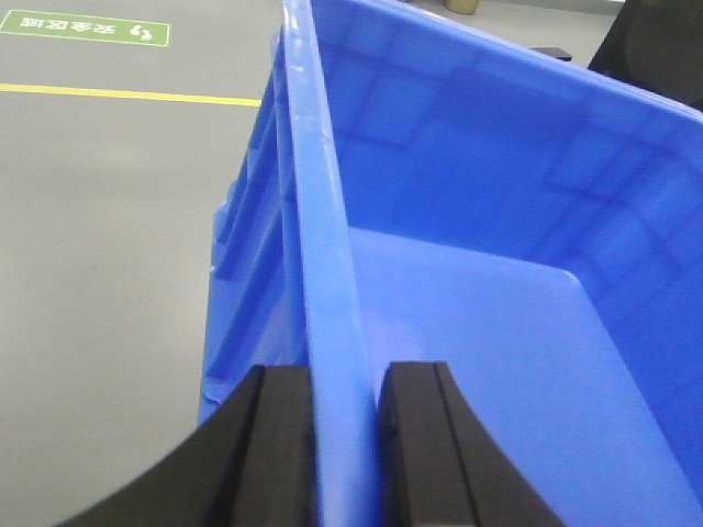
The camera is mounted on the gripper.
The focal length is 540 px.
Under 160 mm from the camera, the blue bin @ (473,306)? (Y/N)

N

Need depth of the spot at pixel (288,116) from the camera. I need it in mm. Tell me briefly.

Roughly 188 mm.

distance from camera to the spot at pixel (540,80)? I need it in mm. Tell me briefly.

Close to 351 mm.

I'm trying to figure out if the spot at pixel (659,396) or the spot at pixel (264,506) is closer to the camera. Which? Answer in a sentence.

The spot at pixel (264,506) is nearer the lens.

I'm trying to tell which is farther from the camera, the spot at pixel (420,508) or the spot at pixel (582,139). Tell me briefly.

The spot at pixel (582,139).

How far from the camera would you say the spot at pixel (389,205) is? I need it in mm. Tell me briefly.

Maybe 389 mm.

